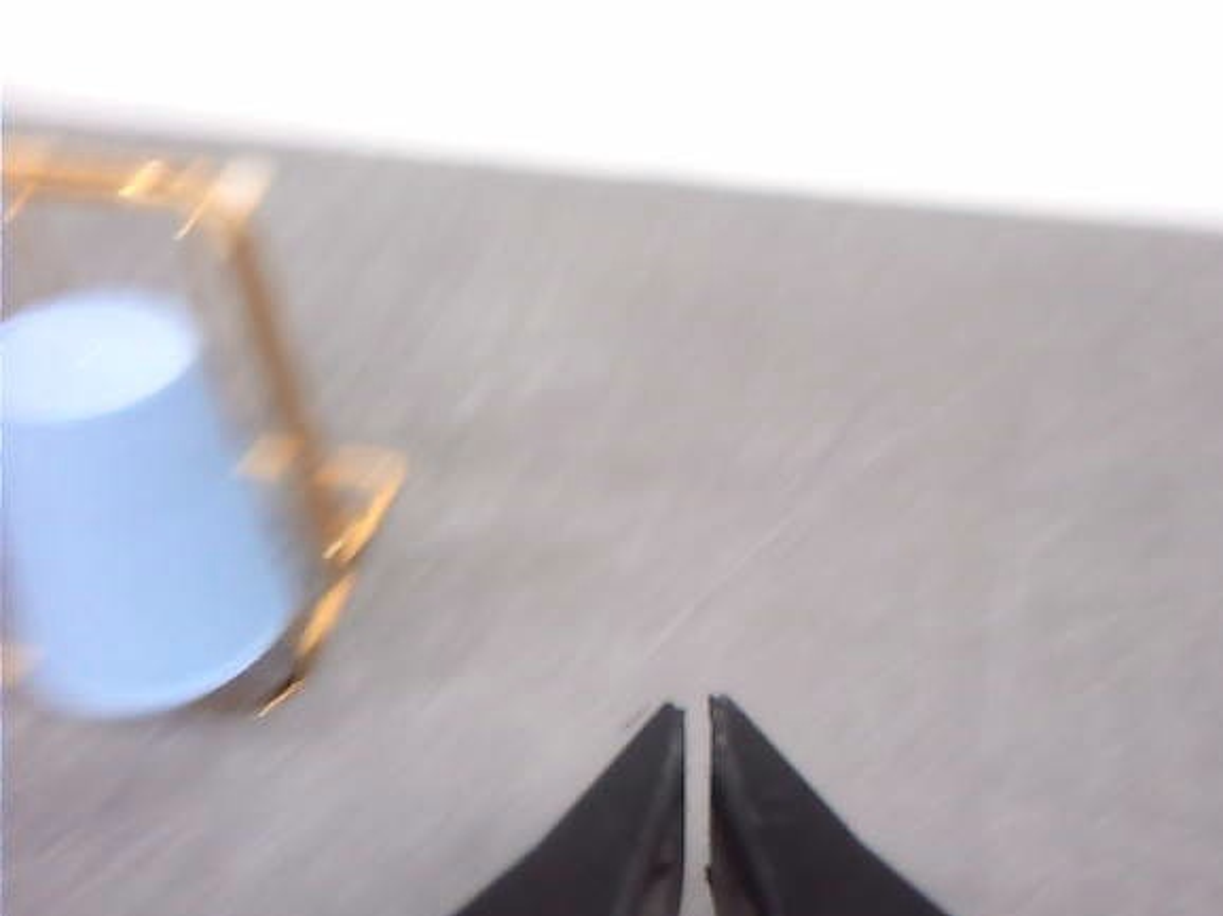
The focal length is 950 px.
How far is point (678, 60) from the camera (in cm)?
63.4
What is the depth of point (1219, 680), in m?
0.39
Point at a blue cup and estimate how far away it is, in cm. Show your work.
Position in the image: (153, 580)
Edge pixels: (28, 309), (192, 699)
Apparent size = √((192 − 28)² + (699 − 309)²) = 423 px
Real size ≈ 12.7 cm
Distance = focal length × real size / apparent size = 950 × 12.7 / 423 = 28.5 cm
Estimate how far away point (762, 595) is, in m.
0.41
